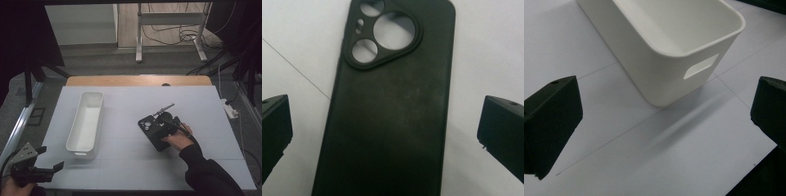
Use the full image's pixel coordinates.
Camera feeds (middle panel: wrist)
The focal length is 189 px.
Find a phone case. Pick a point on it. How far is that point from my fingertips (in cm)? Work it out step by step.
Where the fingertips would meet: pixel (381, 102), depth ≈ 11.2 cm
Phone case: pixel (391, 108), depth ≈ 12.5 cm
Ahead = object depth - fingertip depth = 12.5 - 11.2 = 1.3 cm
Right of the fingertips ≈ 0.8 cm
Down from the fingertips ≈ 0.5 cm
Total distance = √(ahead² + right² + down²) = √(1.3² + 0.8² + 0.5²) = 1.6 cm
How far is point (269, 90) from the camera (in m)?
0.139
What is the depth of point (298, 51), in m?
0.144
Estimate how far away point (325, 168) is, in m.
0.121
